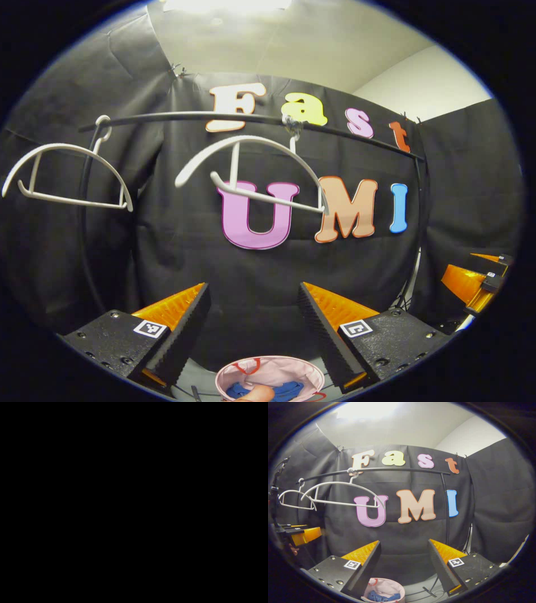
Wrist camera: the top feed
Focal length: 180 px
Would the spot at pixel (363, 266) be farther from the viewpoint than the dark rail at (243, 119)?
yes

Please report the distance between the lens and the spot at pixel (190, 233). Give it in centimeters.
~64.4 centimeters

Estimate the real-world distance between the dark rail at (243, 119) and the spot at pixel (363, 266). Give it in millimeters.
~860 millimeters

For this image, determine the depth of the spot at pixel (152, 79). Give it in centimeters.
~46.9 centimeters

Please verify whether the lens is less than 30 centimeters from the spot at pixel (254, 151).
no

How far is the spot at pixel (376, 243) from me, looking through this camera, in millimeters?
~760 millimeters

